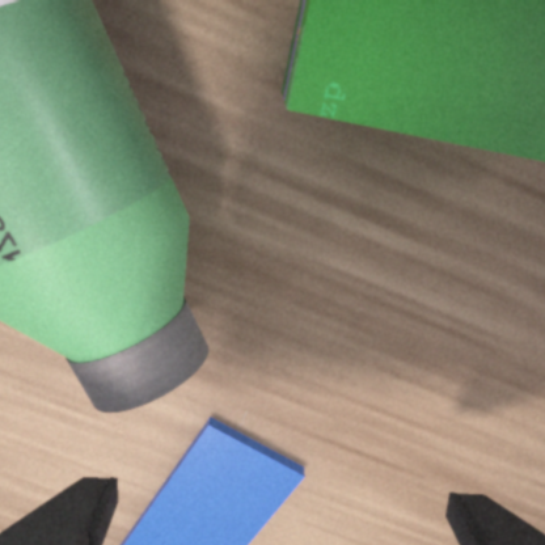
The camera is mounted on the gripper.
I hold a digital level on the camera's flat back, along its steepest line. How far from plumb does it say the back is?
71 degrees.
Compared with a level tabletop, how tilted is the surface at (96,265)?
26 degrees.
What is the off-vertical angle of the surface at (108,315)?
57 degrees.
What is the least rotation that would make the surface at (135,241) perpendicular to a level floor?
44 degrees.
